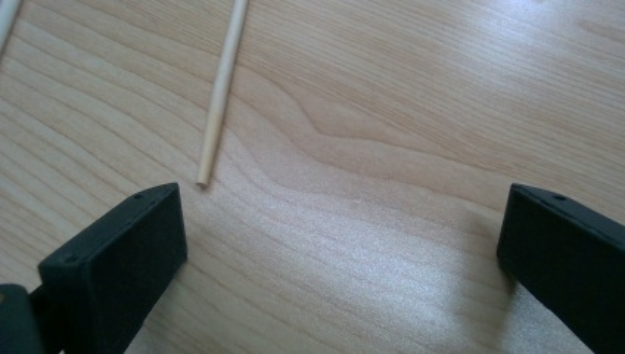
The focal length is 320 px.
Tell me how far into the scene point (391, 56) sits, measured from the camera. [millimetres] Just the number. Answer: 134
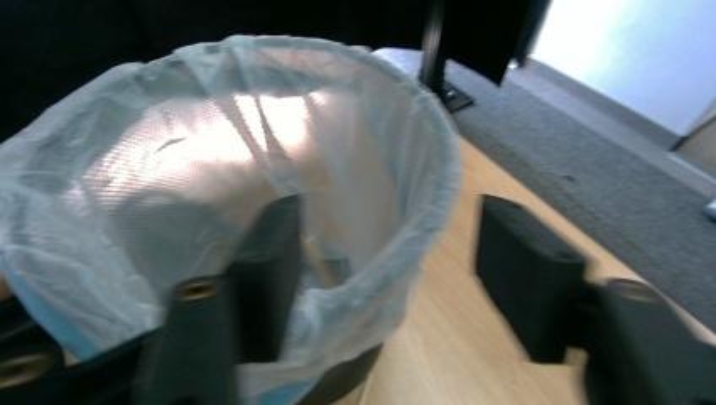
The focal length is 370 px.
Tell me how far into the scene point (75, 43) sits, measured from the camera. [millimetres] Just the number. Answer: 803
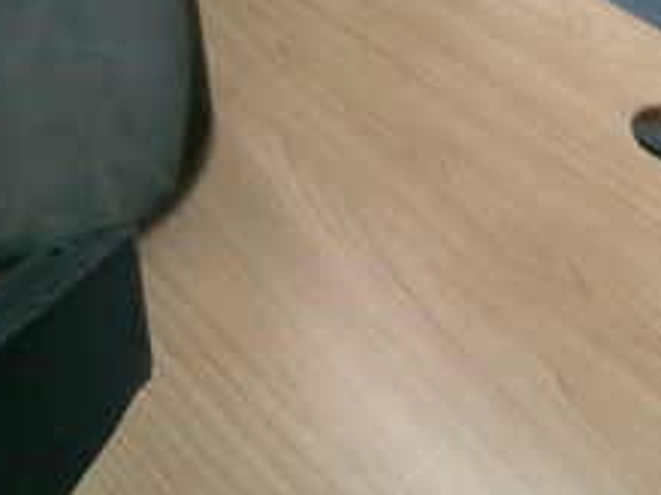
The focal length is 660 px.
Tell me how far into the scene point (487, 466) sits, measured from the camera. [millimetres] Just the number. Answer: 290
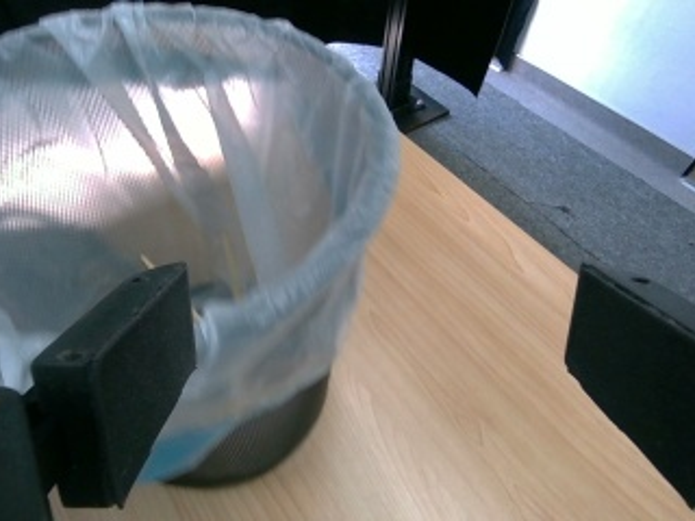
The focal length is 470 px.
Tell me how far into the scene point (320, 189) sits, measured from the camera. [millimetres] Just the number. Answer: 283
